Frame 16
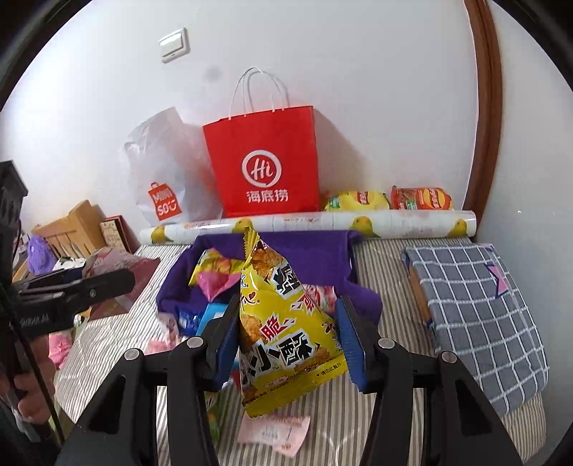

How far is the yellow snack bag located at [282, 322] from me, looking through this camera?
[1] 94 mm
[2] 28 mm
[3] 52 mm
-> [1] 94 mm
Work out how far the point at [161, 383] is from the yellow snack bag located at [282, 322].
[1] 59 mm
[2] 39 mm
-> [1] 59 mm
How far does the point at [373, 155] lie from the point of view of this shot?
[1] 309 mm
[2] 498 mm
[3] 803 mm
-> [2] 498 mm
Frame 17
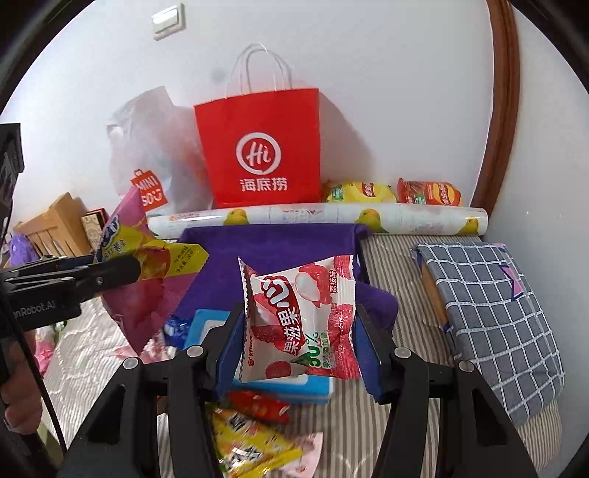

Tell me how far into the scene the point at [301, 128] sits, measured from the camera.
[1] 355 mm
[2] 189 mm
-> [1] 355 mm
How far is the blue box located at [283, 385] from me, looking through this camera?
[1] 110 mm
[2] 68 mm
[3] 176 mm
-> [3] 176 mm
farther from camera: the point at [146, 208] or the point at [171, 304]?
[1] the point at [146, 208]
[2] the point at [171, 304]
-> [1] the point at [146, 208]
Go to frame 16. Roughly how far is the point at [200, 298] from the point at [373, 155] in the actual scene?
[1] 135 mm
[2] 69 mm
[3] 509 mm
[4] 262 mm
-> [3] 509 mm
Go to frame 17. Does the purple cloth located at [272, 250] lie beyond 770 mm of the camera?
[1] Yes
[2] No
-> [2] No
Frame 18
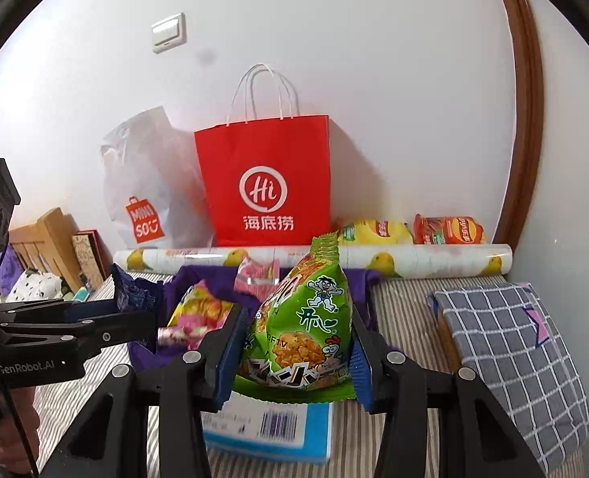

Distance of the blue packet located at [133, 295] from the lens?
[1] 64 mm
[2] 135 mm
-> [2] 135 mm
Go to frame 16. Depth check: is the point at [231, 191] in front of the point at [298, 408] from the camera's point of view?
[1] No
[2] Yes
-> [1] No
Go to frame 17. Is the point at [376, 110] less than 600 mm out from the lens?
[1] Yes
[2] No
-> [1] Yes
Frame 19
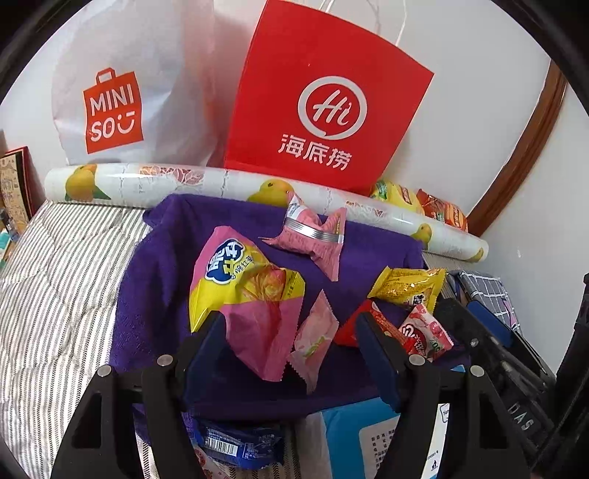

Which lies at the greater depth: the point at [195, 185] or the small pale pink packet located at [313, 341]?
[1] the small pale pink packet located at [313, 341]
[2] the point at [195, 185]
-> [2] the point at [195, 185]
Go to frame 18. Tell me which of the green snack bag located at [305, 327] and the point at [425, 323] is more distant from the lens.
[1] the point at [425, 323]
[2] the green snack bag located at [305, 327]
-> [1] the point at [425, 323]
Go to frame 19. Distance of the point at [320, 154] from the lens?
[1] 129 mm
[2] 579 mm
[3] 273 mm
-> [3] 273 mm
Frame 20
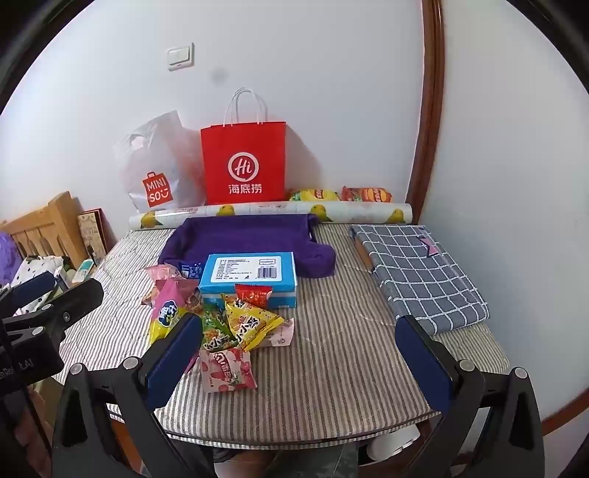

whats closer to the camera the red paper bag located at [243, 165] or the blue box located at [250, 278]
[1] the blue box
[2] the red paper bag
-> [1] the blue box
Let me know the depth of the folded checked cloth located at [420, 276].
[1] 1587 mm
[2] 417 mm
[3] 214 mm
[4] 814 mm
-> [2] 417 mm
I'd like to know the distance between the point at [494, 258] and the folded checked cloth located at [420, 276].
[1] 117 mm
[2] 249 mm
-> [2] 249 mm
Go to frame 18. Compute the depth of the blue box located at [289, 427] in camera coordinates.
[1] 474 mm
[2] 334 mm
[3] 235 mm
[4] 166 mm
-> [4] 166 mm
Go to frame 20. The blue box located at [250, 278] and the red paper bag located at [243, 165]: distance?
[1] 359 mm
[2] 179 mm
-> [1] 359 mm
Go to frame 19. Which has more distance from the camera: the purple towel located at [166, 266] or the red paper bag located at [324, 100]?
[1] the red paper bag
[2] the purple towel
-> [1] the red paper bag
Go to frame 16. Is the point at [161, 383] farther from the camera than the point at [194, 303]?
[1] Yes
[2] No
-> [2] No
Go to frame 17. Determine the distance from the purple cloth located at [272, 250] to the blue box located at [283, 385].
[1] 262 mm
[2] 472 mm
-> [1] 262 mm
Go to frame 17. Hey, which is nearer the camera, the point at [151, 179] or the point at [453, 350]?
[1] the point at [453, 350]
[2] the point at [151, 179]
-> [1] the point at [453, 350]
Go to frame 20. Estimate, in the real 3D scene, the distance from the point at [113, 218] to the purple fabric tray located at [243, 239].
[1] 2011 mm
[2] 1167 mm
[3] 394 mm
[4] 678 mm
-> [4] 678 mm
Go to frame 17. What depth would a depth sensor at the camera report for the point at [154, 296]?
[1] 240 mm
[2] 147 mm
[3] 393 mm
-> [2] 147 mm
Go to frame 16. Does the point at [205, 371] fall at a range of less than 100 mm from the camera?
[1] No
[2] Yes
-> [2] Yes
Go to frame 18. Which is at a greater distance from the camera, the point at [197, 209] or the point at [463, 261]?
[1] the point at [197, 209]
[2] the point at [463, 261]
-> [1] the point at [197, 209]
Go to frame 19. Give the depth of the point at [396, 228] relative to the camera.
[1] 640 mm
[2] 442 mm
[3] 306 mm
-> [3] 306 mm
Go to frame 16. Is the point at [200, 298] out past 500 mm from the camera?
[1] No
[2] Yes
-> [1] No
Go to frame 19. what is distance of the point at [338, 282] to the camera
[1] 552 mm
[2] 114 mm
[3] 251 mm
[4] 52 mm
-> [3] 251 mm
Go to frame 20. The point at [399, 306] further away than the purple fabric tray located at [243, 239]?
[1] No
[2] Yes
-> [1] No
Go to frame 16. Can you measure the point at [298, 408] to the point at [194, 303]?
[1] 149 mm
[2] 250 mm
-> [2] 250 mm
